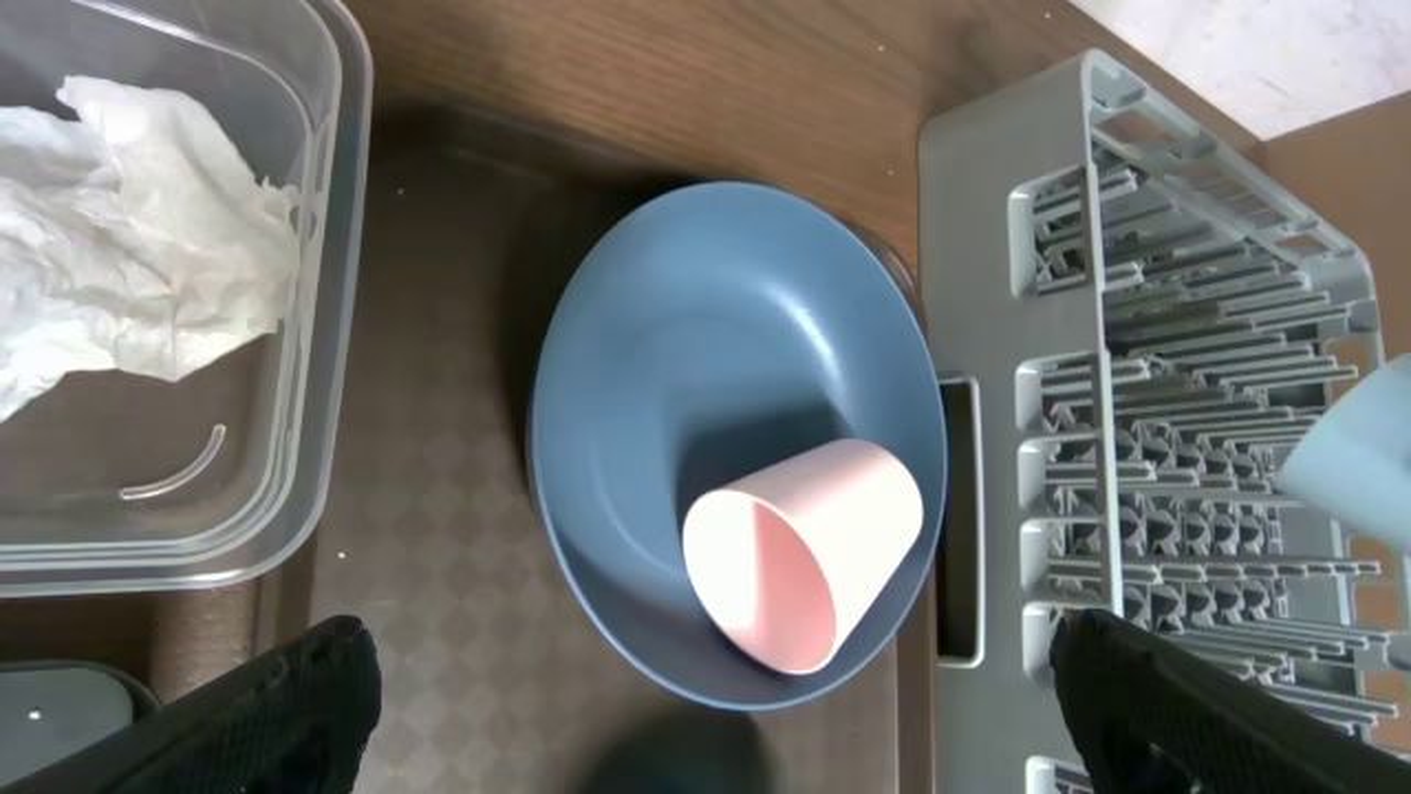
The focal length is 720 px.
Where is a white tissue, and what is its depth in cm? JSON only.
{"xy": [148, 241], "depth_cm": 16.2}
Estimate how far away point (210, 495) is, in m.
0.211
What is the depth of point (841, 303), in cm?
33.6
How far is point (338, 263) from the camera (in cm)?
15.2
